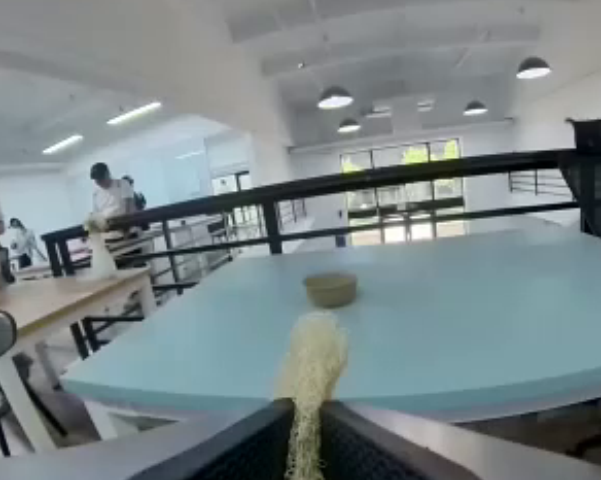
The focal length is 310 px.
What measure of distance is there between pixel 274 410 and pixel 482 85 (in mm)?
7065

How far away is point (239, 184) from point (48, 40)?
13.775 ft

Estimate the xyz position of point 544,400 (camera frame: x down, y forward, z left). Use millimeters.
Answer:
(173, 258, -262)

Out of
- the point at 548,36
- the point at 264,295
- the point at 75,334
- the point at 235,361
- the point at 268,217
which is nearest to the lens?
the point at 235,361

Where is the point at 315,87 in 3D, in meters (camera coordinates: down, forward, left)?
(-3.009, 5.795, -0.291)

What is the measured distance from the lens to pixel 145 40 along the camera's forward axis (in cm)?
252.5

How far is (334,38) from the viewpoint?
4364mm

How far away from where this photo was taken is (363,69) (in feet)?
17.05

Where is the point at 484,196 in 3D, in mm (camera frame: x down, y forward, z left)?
(-931, 5943, -3876)

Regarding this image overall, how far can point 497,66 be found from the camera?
482.2cm

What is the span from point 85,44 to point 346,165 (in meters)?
5.41

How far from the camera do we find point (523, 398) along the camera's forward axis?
263 mm

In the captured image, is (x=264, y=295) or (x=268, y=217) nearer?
(x=264, y=295)

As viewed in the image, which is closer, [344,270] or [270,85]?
[344,270]

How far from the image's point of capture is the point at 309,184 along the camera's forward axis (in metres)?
1.20

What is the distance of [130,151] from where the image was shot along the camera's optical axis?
211.02 inches

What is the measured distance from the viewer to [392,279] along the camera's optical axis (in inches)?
25.82

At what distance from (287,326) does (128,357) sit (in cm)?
27.9

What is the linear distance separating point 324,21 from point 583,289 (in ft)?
15.62

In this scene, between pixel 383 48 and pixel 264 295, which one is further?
pixel 383 48

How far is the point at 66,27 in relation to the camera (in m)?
1.69

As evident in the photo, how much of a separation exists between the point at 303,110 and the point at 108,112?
386.2 cm

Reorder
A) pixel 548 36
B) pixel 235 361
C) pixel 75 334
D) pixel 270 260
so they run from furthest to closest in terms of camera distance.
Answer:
pixel 548 36
pixel 75 334
pixel 270 260
pixel 235 361
